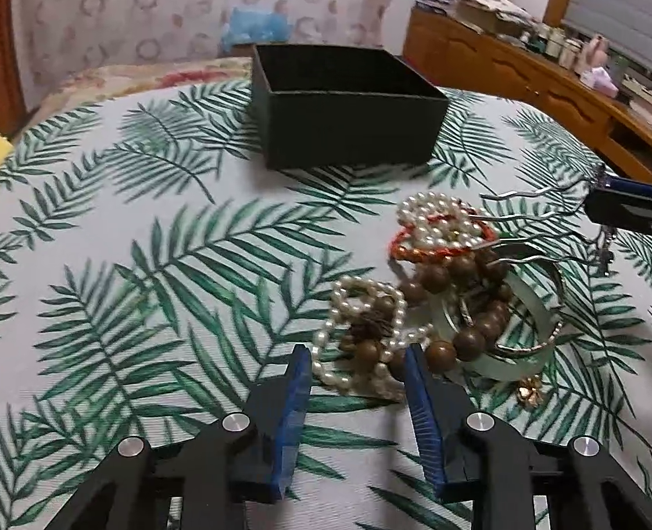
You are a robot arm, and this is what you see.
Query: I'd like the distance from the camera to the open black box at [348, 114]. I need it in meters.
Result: Approx. 0.213 meters.
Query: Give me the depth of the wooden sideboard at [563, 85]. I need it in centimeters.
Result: Approx. 108.3 centimeters.
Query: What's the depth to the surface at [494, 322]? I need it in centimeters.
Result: Approx. 14.8 centimeters.
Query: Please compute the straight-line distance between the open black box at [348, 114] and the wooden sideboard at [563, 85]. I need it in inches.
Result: Approx. 56.3 inches.
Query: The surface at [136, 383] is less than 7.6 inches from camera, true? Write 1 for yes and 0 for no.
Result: 1
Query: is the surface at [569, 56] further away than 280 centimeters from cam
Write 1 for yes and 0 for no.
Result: 0
